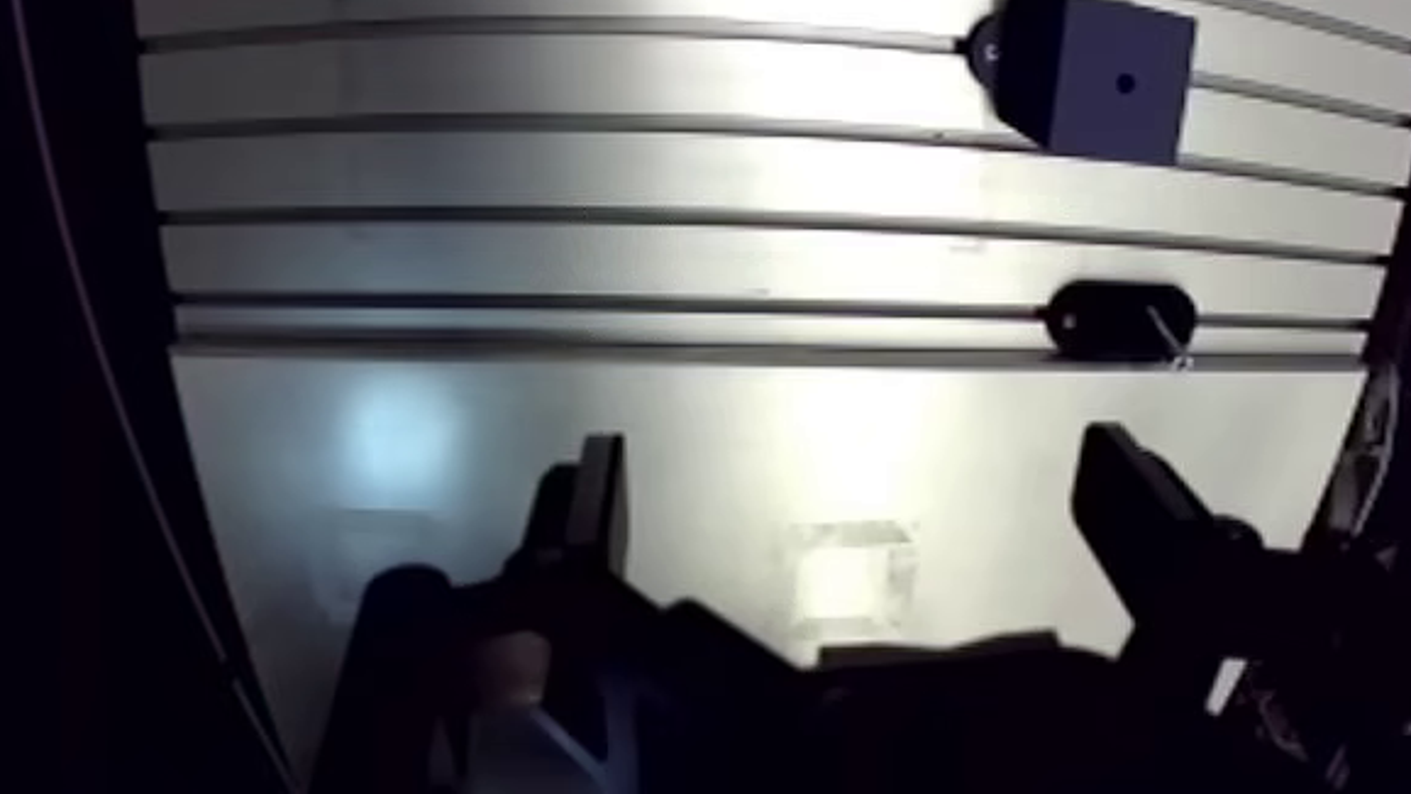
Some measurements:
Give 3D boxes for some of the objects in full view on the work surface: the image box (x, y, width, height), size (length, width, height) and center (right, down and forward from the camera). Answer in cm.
1. black oval bracket: [1042, 281, 154, 88], [10.4, 4.4, 3.0], [25.3, -3.8, 51.3] cm

